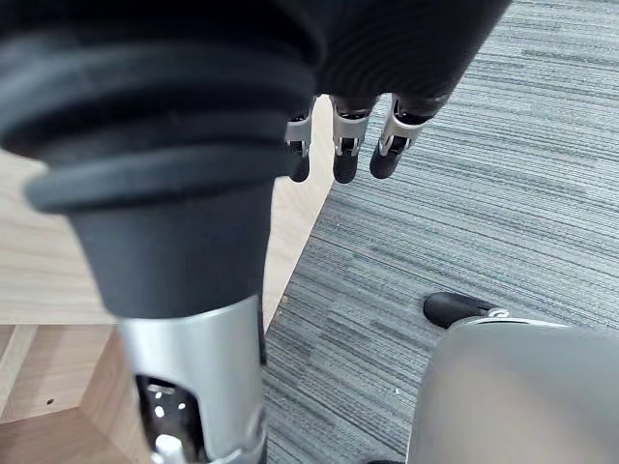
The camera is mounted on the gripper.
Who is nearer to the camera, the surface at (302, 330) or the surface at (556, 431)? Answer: surface at (556, 431)
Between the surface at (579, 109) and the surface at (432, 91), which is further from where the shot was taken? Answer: surface at (579, 109)
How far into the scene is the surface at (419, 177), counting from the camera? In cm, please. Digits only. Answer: 60.9
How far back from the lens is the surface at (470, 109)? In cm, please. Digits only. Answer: 60.5
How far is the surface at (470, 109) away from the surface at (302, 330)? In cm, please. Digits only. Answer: 58.5
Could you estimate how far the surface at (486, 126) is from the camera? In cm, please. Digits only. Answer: 58.7
